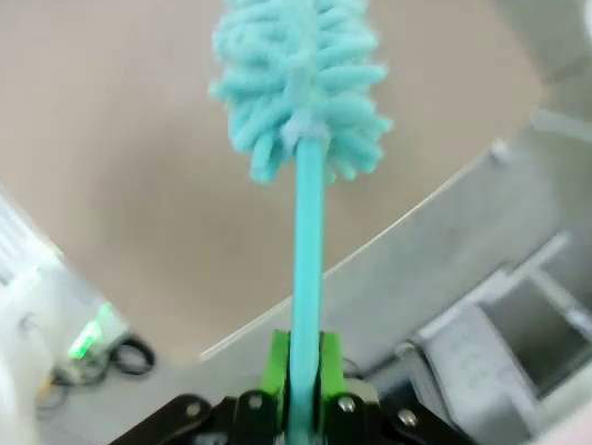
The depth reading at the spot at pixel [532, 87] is 36.9 cm.
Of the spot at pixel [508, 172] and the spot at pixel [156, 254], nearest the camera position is the spot at pixel [156, 254].
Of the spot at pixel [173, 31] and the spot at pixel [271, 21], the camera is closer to the spot at pixel [271, 21].
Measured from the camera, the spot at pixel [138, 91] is 39.7 cm away.
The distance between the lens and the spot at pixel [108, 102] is 40.2 cm.
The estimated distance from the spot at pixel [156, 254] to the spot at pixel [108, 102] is 18.5 cm.
